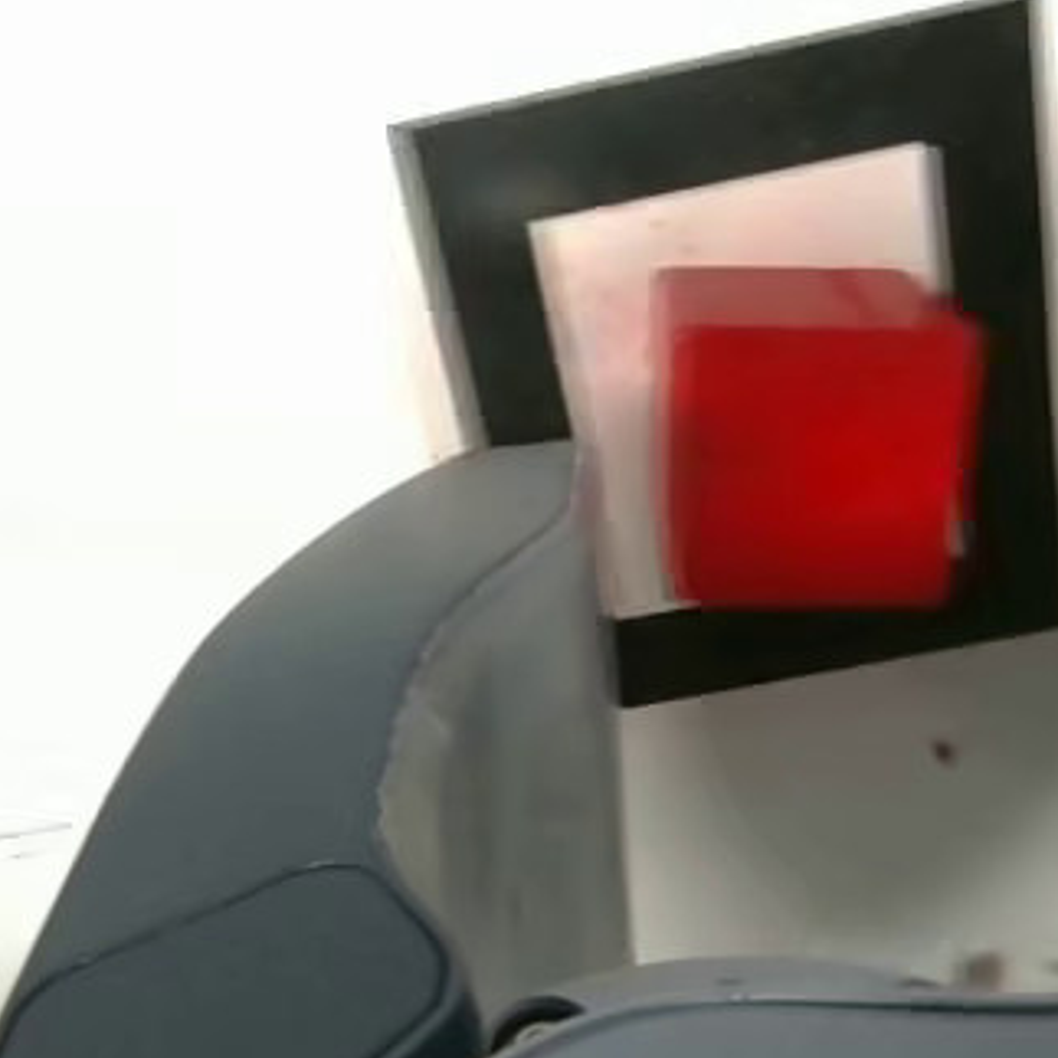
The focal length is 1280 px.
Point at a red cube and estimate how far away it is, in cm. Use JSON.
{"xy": [817, 384], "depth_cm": 17.3}
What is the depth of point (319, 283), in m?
0.203
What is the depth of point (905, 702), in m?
0.235
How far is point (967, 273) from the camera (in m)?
0.203
